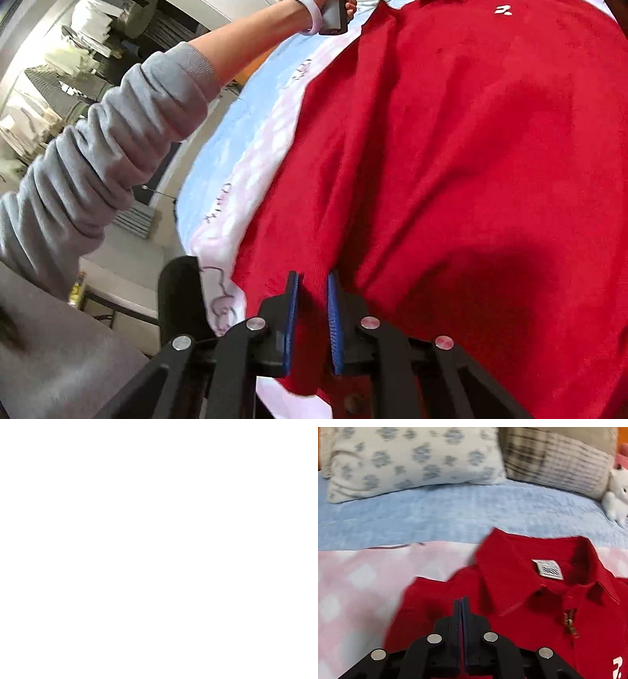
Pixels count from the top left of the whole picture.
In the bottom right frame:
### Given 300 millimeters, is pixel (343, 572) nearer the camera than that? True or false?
True.

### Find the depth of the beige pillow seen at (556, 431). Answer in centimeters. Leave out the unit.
29.1

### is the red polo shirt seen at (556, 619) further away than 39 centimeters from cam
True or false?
False.

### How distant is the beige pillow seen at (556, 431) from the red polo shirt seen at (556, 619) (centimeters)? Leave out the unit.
36.5

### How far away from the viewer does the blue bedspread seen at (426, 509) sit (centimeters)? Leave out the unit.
30.1

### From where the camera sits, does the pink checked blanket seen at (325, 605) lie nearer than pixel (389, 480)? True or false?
True.

